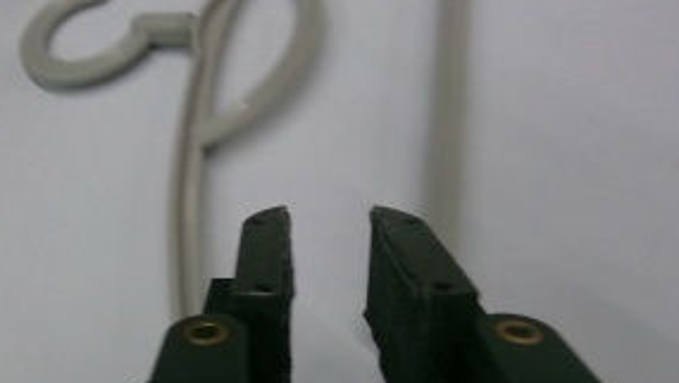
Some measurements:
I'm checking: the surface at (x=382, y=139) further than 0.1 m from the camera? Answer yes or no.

Yes.

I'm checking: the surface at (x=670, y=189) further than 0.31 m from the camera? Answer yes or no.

No.

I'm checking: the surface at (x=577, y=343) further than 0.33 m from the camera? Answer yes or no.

No.

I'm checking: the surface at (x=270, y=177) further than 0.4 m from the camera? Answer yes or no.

No.

